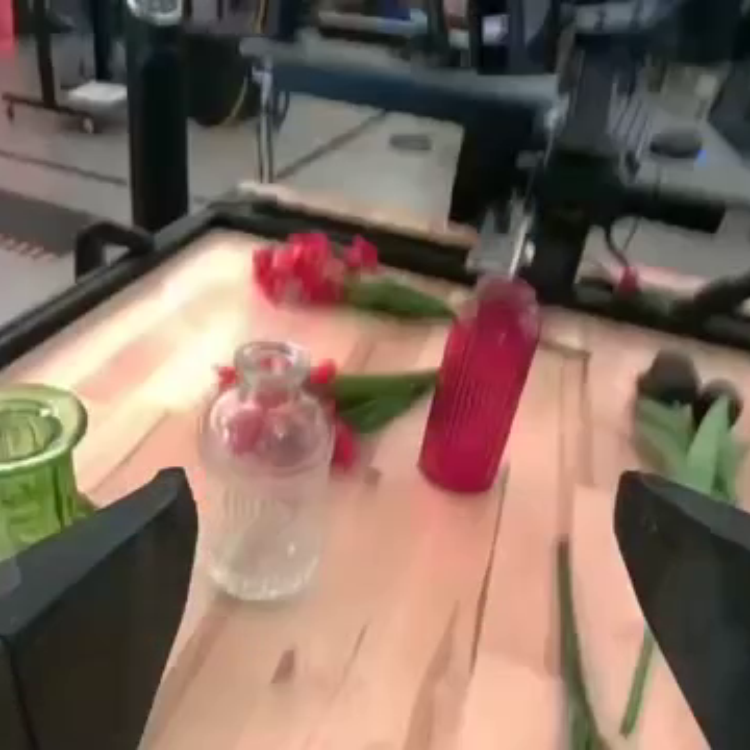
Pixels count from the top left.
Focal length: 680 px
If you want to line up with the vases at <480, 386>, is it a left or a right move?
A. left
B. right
B.
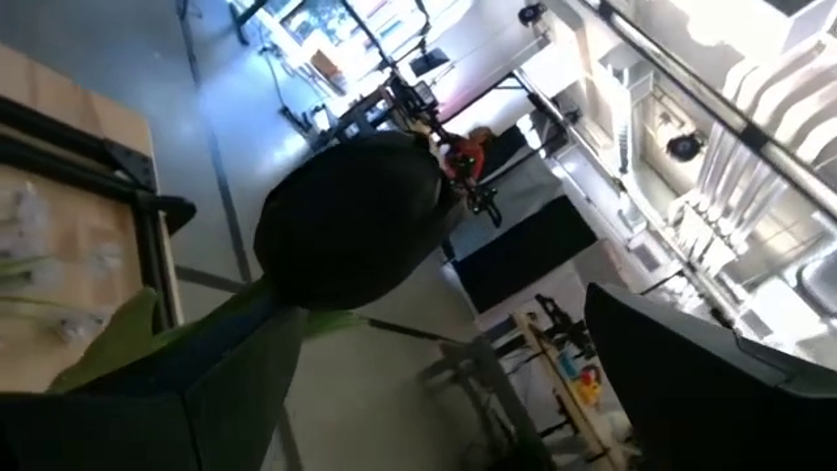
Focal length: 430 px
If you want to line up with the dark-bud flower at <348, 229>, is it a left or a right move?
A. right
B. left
B.
